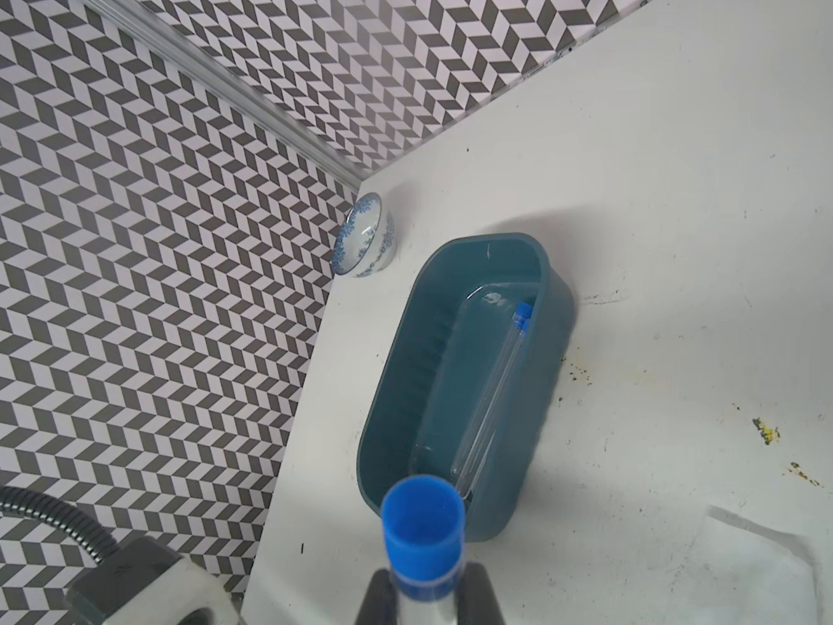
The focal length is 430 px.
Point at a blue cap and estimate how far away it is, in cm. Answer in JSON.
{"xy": [420, 506], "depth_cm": 7.7}
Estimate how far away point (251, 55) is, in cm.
62.5
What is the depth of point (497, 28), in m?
0.490
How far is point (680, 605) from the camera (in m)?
0.238
